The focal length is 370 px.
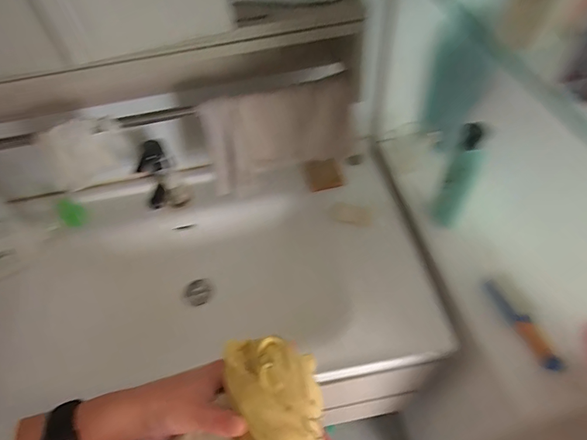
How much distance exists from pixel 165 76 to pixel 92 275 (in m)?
0.45

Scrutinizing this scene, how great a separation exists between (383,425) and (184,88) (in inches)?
46.52

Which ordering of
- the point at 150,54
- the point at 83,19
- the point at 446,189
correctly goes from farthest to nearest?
1. the point at 446,189
2. the point at 83,19
3. the point at 150,54

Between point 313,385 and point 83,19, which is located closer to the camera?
point 313,385

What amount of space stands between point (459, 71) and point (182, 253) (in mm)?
660

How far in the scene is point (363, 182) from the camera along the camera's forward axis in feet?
2.58

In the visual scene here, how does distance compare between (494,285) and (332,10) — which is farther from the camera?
(494,285)

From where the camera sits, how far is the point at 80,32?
604 millimetres

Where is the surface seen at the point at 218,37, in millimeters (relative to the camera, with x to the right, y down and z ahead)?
(-95, -231, 472)

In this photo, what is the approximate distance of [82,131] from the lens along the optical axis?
1.946ft

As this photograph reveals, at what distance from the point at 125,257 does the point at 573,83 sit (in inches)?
31.50

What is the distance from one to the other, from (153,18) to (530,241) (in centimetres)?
75.2

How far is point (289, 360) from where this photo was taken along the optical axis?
0.33m

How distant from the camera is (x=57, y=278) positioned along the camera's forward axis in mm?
758

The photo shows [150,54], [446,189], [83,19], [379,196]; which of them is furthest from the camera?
[379,196]

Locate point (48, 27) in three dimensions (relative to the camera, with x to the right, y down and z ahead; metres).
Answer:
(-0.371, -0.290, 0.562)

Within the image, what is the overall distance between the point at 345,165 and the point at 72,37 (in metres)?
0.55

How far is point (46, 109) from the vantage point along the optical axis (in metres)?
0.67

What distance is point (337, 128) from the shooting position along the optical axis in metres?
0.64

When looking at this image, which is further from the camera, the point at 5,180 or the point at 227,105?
the point at 5,180

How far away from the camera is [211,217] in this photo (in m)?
0.82

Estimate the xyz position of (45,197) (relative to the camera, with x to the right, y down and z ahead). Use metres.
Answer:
(-0.566, -0.051, 0.850)

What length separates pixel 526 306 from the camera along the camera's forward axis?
0.57 metres
